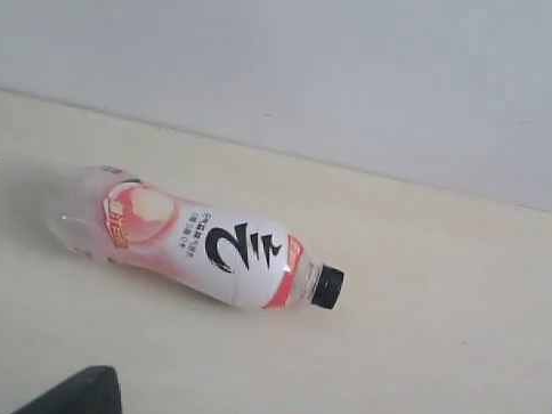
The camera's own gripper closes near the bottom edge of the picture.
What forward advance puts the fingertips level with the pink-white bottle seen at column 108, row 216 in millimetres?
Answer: 265 millimetres.
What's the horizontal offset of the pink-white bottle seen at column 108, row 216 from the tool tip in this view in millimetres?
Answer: Left: 153 millimetres.
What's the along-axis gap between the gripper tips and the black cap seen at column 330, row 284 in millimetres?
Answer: 271 millimetres.
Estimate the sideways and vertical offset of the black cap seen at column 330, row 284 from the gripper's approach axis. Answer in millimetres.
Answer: Left: 5 millimetres; down: 90 millimetres.
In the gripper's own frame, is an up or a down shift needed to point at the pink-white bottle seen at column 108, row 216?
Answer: Down.
